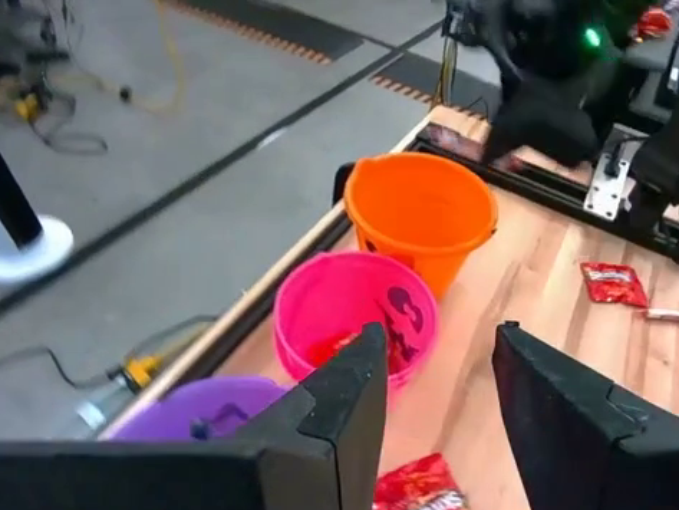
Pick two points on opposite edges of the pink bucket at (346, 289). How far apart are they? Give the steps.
Actual size ≈ 14.6 cm
Edge pixels: (274, 308), (435, 330)
Size in pixels = √((435 - 274)² + (330 - 308)²) = 162 px
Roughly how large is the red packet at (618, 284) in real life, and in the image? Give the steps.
Actual size ≈ 8.5 cm
Edge pixels: (584, 281), (643, 287)
Size in pixels = √((643 - 584)² + (287 - 281)²) = 59 px
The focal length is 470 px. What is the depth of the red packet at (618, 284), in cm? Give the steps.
Distance = focal length × actual size / size in pixels = 470 × 8.5 / 59 = 67.7 cm
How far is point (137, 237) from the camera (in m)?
1.665
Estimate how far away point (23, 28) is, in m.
2.463
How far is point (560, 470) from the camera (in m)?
0.072
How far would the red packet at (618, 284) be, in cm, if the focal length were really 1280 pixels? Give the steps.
Distance = focal length × actual size / size in pixels = 1280 × 8.5 / 59 = 184.4 cm
